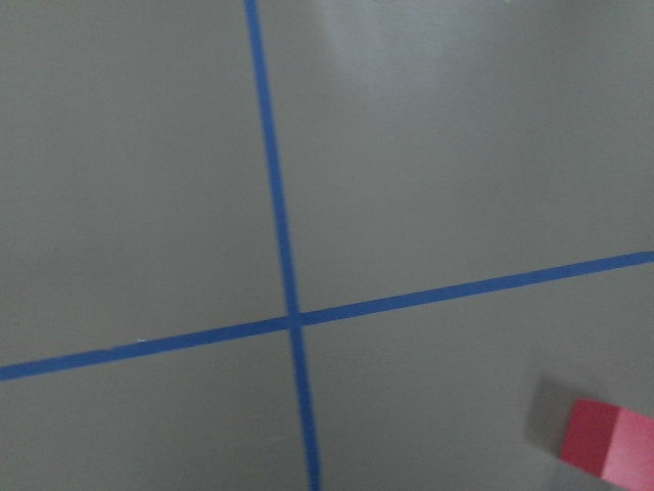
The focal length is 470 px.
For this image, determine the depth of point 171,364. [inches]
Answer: about 14.3 inches
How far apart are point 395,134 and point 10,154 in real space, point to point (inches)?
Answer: about 12.2 inches
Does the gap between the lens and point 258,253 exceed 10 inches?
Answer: yes
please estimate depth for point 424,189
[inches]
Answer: about 15.8 inches
